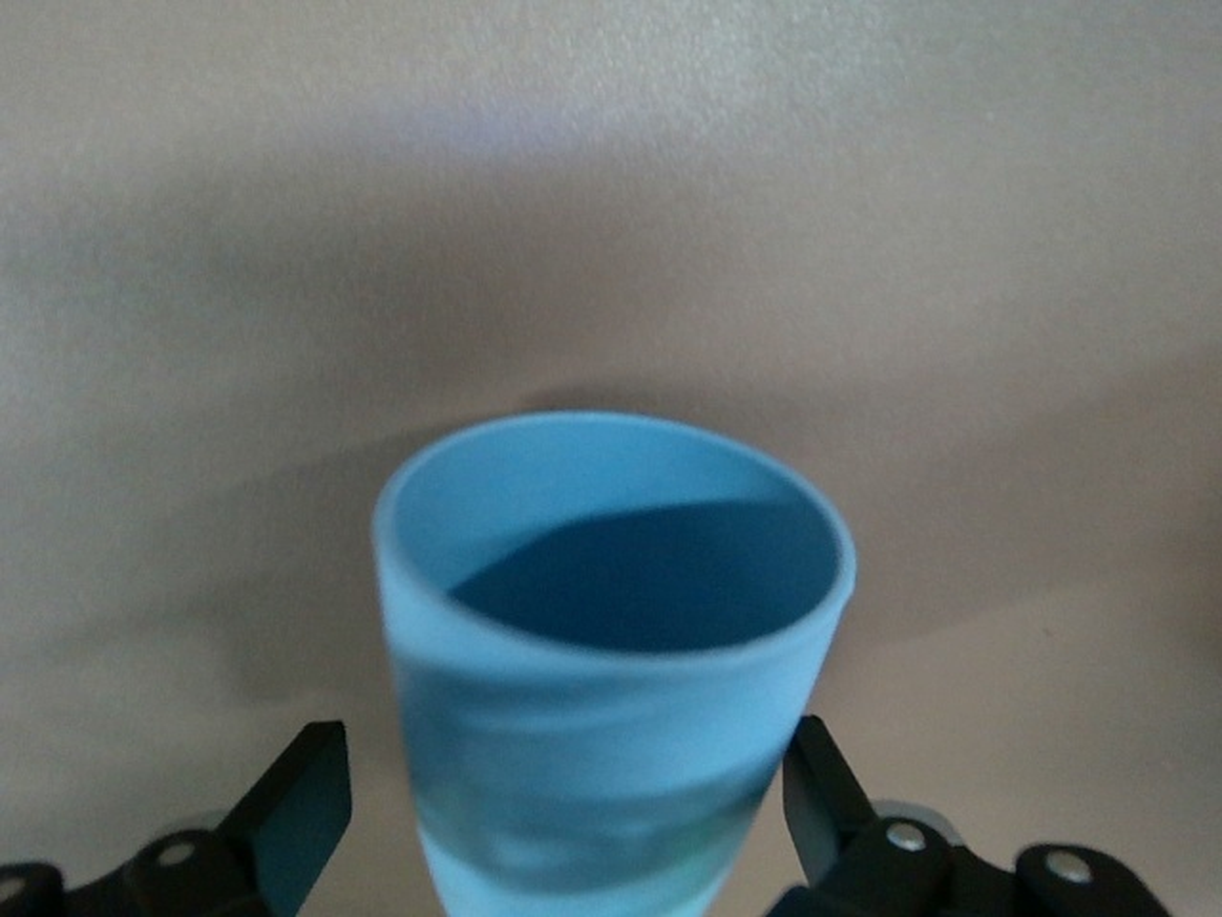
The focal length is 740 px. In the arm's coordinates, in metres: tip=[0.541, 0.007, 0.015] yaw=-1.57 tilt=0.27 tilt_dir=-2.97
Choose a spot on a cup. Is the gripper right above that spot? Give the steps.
Cup: at (617, 591)
Where the gripper would land: (567, 681)
Gap right in the image ≈ 0.012 m
Gap up in the image ≈ 0.027 m
Image right, in the arm's axes = (cos(yaw), sin(yaw)) = (cos(-1.57), sin(-1.57)) = (0.001, -1.000)
Image up, in the arm's axes = (-sin(yaw), cos(yaw)) = (1.000, 0.001)
Move = gap right × image right + gap up × image up = 0.012 × (0.001, -1.000) + 0.027 × (1.000, 0.001) = (0.027, -0.012) m
Target = tip + move = (0.541, 0.007) + (0.027, -0.012) = (0.568, -0.005) m
Length of the move = √(0.027² + (-0.012)²) = 0.030 m
Lined up (within 0.02 m)? 0.030 ≥ 0.02, so no
